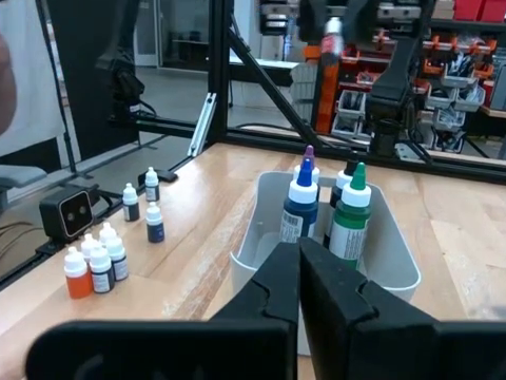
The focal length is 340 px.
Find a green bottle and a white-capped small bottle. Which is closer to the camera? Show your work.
Green bottle: pixel (350, 220), depth ≈ 33.2 cm
White-capped small bottle: pixel (130, 198), depth ≈ 42.6 cm
Compare the depths: 33.2 < 42.6
Closer to the camera: green bottle
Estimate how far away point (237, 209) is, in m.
0.485
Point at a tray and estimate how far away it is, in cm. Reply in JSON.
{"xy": [387, 265], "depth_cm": 30.3}
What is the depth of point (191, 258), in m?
0.375
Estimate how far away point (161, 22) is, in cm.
426.2
